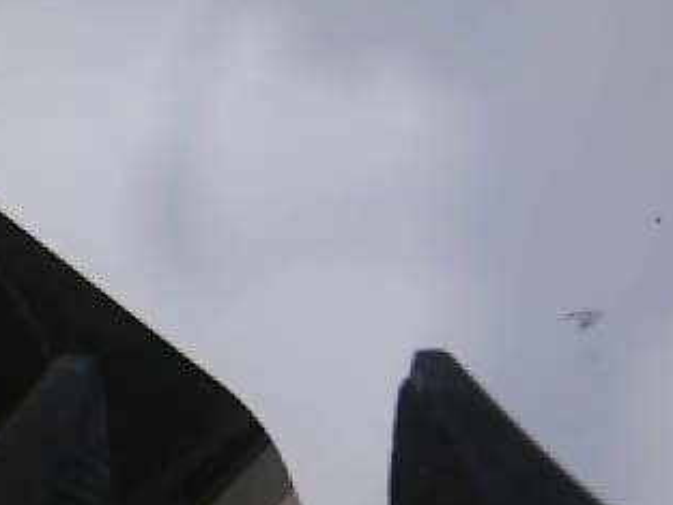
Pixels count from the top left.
spatial distance the point at (1, 138) to the point at (459, 175) (mm)	126
the point at (1, 138) depth estimate (mm)	286
depth order the point at (480, 162) vs the point at (495, 417) - farther	point at (480, 162)
estimated depth of the point at (330, 220) (mm)	275
camera depth of the point at (530, 405) (mm)	274
the point at (435, 351) observed depth (mm)	275
the point at (495, 417) → the point at (435, 351) length (mm)	174
